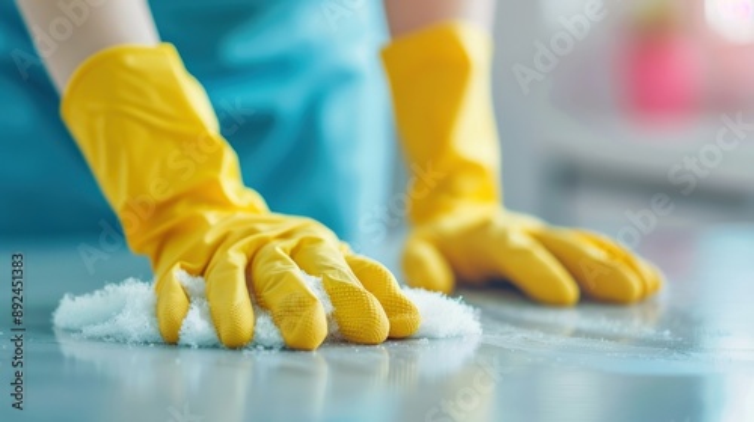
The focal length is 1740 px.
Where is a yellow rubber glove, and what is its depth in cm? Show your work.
Location: (213, 210)
Edges: (74, 74), (376, 342)
Apparent size = √((376 − 74)² + (342 − 74)²) = 404 px
Physical size ≈ 23.2 cm
Depth = focal length × physical size ÷ apparent size = 1740 × 23.2 ÷ 404 = 99.9 cm
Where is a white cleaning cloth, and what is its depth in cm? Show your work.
Location: (198, 324)
Edges: (53, 315), (478, 318)
Apparent size = √((478 − 53)² + (318 − 315)²) = 425 px
Physical size ≈ 22.6 cm
Depth = focal length × physical size ÷ apparent size = 1740 × 22.6 ÷ 425 = 92.5 cm
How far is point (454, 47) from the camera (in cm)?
126.1
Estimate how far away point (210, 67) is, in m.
1.328
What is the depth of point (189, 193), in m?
1.005
